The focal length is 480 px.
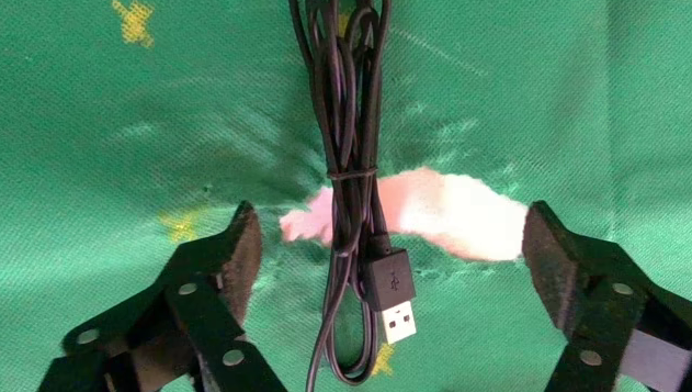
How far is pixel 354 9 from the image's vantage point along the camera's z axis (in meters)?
0.151

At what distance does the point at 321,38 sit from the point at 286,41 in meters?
0.012

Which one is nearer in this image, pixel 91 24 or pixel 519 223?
pixel 91 24

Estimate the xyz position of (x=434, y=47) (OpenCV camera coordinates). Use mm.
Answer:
(30, -50, 159)

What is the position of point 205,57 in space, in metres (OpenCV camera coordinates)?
(-0.045, -0.044, 0.154)

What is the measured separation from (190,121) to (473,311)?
0.404 feet

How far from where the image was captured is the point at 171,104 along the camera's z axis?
15.6cm

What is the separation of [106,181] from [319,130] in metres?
0.073

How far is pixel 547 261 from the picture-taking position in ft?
0.436

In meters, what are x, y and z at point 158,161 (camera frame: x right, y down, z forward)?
(-0.062, -0.011, 0.160)

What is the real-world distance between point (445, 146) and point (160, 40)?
0.100 metres

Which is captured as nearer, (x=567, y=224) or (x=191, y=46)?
(x=191, y=46)

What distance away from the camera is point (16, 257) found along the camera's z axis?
16.3cm

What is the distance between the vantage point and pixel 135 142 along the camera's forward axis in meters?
0.158

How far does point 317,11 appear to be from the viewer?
15.0cm

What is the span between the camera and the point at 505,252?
0.581 ft

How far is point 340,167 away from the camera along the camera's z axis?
15.3cm

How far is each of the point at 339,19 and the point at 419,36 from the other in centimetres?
2.7

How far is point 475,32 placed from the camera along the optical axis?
0.159 metres

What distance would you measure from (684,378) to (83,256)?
0.174 m
